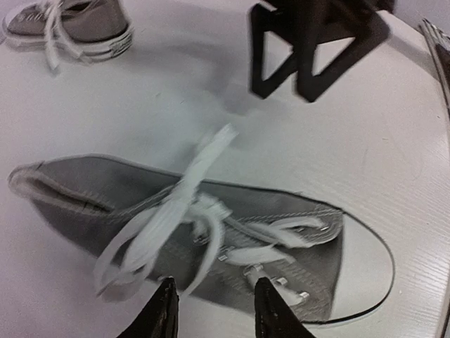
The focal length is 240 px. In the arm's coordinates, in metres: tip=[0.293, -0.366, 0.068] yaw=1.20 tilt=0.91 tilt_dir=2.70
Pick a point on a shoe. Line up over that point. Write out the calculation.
Shoe: at (216, 236)
Where the gripper would land: (216, 284)
Offset right in the picture ≈ 0.000 m
Offset up in the picture ≈ 0.025 m
Picture right, in the arm's axes = (cos(yaw), sin(yaw)) = (cos(1.20), sin(1.20)) = (0.362, 0.932)
Picture up, in the arm's axes = (-sin(yaw), cos(yaw)) = (-0.932, 0.362)
Move = offset right * picture right + offset up * picture up = 0.000 * (0.362, 0.932) + 0.025 * (-0.932, 0.362) = (-0.023, 0.009) m
Goal = tip + move = (0.293, -0.366) + (-0.023, 0.009) = (0.270, -0.357) m
Length of the move = sqrt((-0.023)^2 + 0.009^2) = 0.025 m
Already lined up (within 0.02 m)? 0.025 >= 0.02, so no
